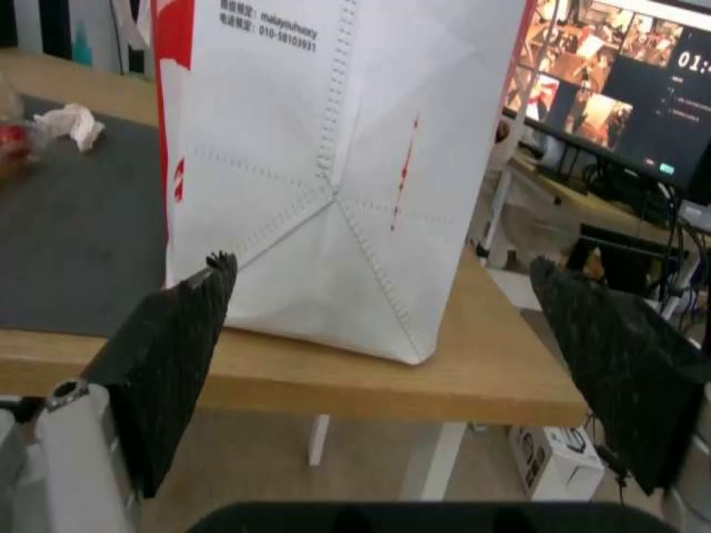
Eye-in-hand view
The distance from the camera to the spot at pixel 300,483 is 110.2 cm.
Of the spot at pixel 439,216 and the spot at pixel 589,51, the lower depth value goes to the spot at pixel 439,216.
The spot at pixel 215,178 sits 23.6 cm from the camera.
